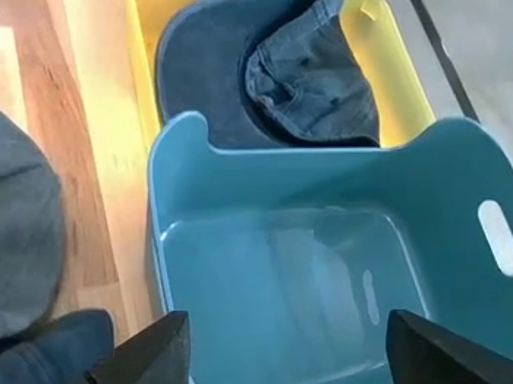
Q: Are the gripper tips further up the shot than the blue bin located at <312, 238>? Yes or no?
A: No.
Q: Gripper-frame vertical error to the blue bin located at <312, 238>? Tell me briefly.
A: It's 0.081 m down in the gripper's frame.
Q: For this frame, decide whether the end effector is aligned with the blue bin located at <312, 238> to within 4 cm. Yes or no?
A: no
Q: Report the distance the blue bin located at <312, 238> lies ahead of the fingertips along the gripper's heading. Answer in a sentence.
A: Ignoring sideways offset, the blue bin located at <312, 238> is ahead of the fingertips along the approach axis by 0.290 m.
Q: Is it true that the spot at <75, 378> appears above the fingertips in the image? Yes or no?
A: No.
